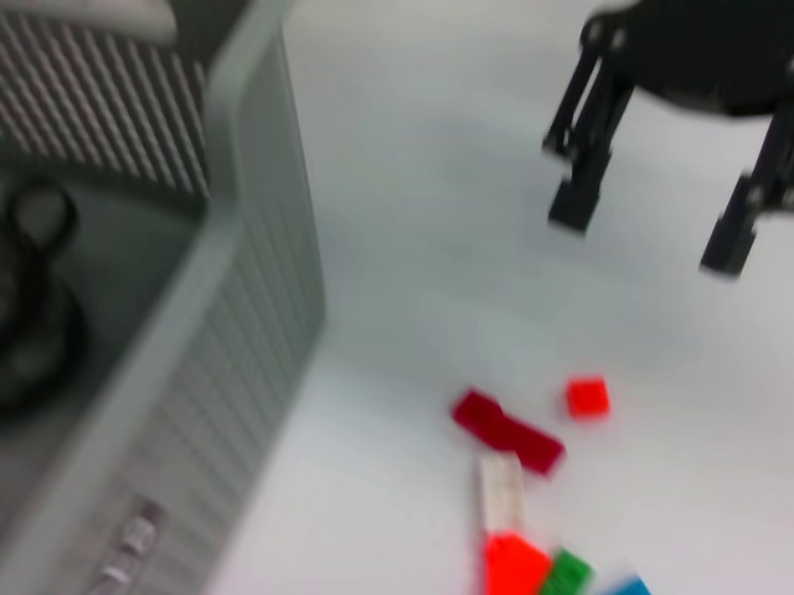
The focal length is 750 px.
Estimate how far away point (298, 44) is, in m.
0.460
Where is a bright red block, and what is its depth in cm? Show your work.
Location: (586, 393)
Edges: (567, 400), (607, 395)
Size in pixels = √((607 - 567)² + (400 - 395)²) = 40 px
Actual size ≈ 1.7 cm
Distance = focal length × actual size / size in pixels = 750 × 1.7 / 40 = 31.9 cm
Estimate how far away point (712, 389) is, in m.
0.339
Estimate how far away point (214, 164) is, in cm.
19.3
